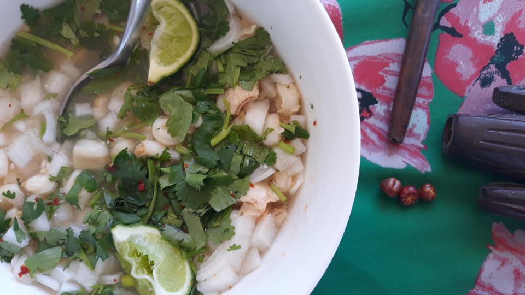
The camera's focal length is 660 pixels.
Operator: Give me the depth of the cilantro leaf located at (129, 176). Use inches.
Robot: 11.2 in
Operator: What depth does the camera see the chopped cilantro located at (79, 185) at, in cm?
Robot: 28.9 cm
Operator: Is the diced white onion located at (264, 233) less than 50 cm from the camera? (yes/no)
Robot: yes
